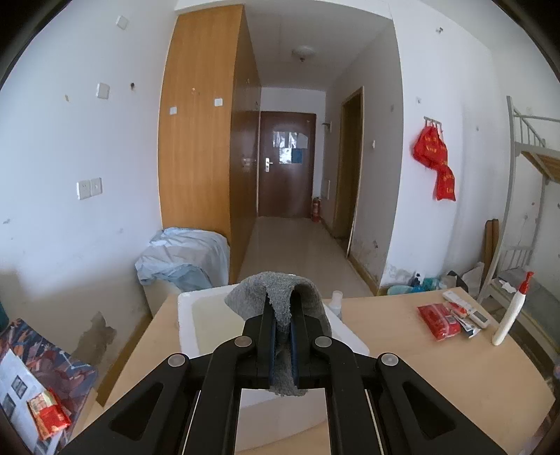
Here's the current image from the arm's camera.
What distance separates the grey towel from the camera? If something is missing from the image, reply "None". 3.9 in
